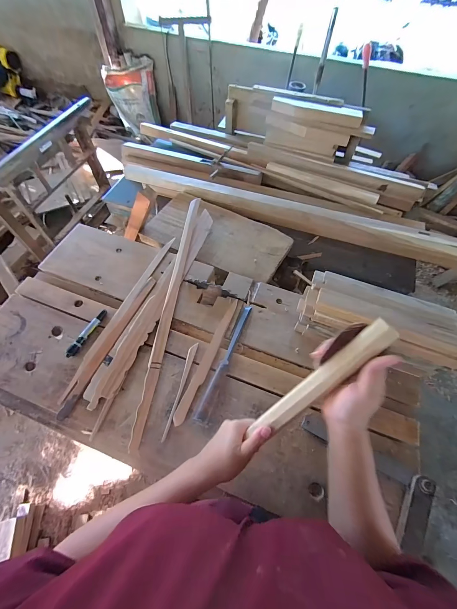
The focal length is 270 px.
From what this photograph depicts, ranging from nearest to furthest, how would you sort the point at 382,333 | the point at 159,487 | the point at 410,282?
the point at 382,333
the point at 159,487
the point at 410,282

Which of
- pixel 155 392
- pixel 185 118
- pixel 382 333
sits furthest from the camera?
pixel 185 118

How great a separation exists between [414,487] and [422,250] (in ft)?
2.23

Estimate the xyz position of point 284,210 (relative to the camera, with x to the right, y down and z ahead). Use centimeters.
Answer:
(18.9, -31.8, 90.9)

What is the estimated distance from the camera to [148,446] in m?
0.54

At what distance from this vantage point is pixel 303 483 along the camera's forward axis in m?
0.51

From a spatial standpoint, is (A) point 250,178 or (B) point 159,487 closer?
(B) point 159,487

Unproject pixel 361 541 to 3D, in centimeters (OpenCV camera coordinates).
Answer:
(16.1, 28.8, 32.4)

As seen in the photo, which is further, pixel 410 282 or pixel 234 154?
pixel 234 154

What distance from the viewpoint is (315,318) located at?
583 millimetres

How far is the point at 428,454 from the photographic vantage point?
125.7 cm

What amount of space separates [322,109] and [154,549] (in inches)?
46.32

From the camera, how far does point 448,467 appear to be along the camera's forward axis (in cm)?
122.2

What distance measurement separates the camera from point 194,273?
74.3cm

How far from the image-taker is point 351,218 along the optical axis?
0.91 meters

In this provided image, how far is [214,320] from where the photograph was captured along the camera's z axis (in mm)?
673

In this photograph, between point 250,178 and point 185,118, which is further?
point 185,118

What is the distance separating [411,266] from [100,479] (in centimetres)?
149.6

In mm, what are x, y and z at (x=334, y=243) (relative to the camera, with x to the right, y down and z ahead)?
(355, -204, 896)

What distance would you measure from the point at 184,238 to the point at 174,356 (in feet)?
1.16

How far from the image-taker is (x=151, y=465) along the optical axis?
1.733 feet

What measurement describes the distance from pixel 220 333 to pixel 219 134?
90.1cm

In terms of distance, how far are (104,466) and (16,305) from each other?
0.91 meters
